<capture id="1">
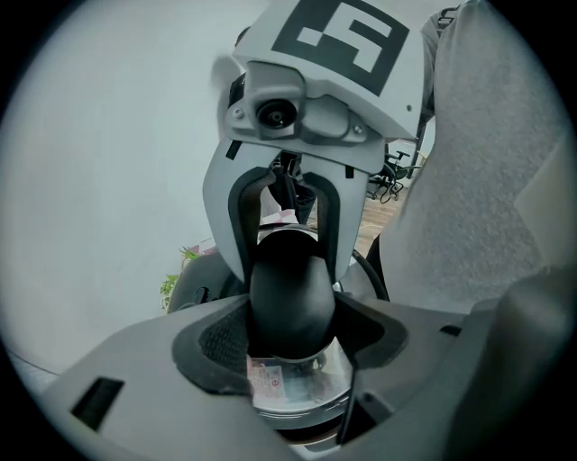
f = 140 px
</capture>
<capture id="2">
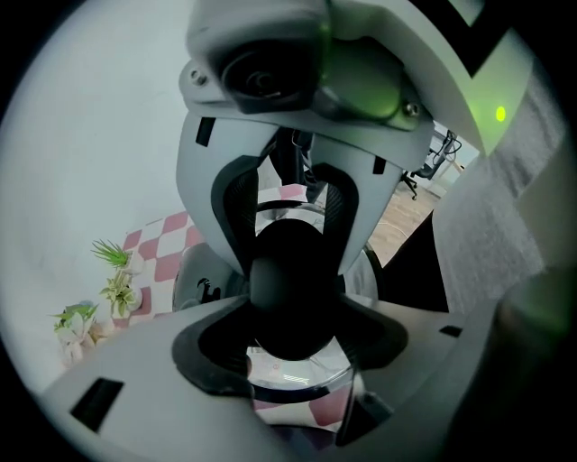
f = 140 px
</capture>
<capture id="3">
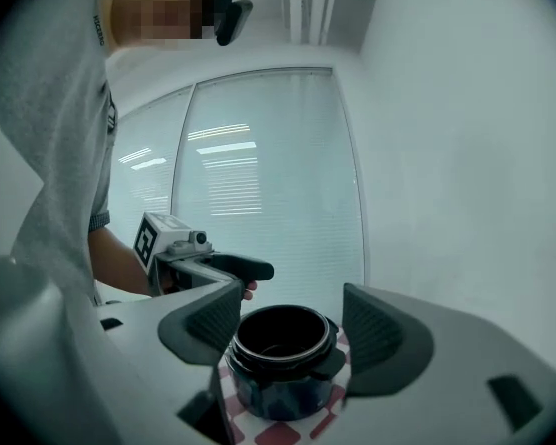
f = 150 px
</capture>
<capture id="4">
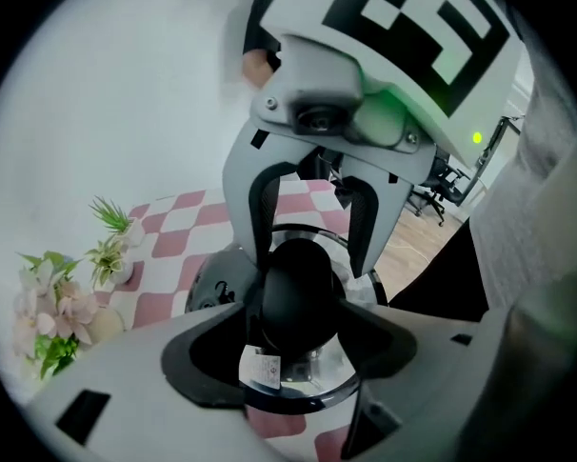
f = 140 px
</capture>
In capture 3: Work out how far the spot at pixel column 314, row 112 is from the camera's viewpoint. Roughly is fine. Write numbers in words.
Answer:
Seventy-four centimetres
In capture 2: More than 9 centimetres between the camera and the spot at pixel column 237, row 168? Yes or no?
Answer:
No
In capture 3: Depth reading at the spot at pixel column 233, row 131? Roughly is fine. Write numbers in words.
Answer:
Seventy-nine centimetres
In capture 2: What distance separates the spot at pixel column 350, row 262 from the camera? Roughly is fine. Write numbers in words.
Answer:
Eleven centimetres
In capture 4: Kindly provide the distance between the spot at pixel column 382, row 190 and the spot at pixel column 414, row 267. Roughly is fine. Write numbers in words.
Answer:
One hundred forty-one centimetres
